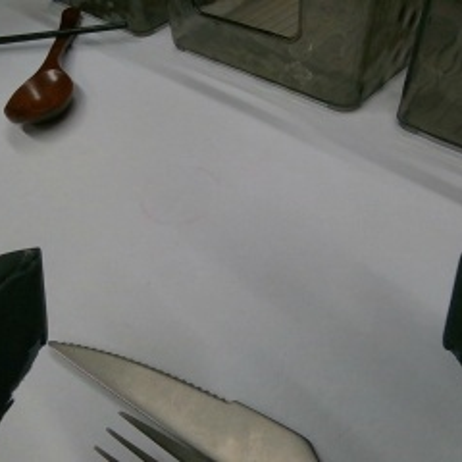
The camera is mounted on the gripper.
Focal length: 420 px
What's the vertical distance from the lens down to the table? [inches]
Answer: The camera is at 5.5 inches.
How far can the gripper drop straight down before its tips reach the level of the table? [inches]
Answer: I'd estimate 2.0 inches.
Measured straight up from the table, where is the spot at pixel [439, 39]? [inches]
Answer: It's 1.8 inches up.
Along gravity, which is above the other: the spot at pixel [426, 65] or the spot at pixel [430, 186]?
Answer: The spot at pixel [426, 65] is higher.
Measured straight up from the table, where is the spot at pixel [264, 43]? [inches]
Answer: Its height is 1.0 inches.
